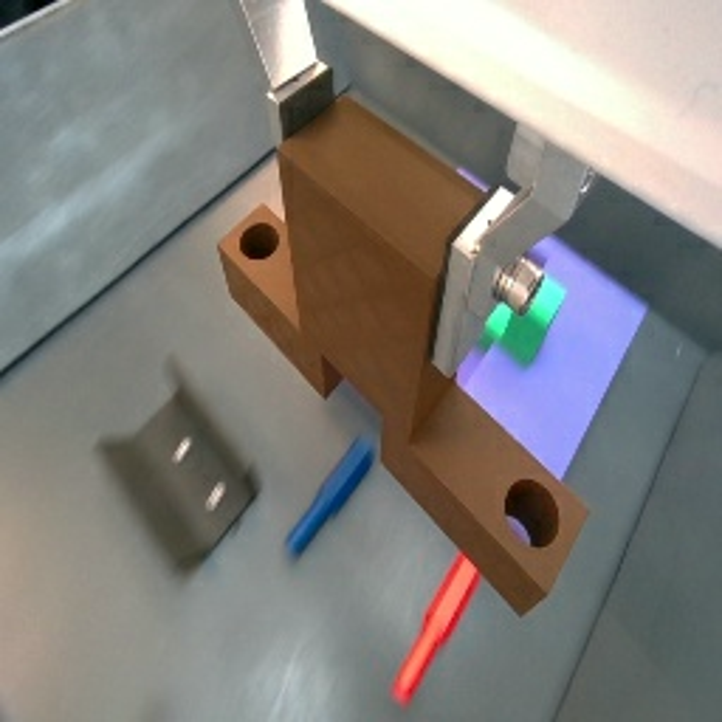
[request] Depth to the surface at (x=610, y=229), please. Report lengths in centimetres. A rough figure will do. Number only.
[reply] 50
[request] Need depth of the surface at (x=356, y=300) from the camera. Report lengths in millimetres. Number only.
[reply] 142
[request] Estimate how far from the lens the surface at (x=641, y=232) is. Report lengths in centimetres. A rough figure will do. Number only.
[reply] 48
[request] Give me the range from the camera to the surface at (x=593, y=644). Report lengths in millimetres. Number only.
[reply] 351
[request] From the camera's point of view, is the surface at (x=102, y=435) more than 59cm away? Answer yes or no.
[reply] no
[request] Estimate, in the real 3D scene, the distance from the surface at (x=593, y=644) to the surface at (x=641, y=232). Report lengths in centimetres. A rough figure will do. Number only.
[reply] 33
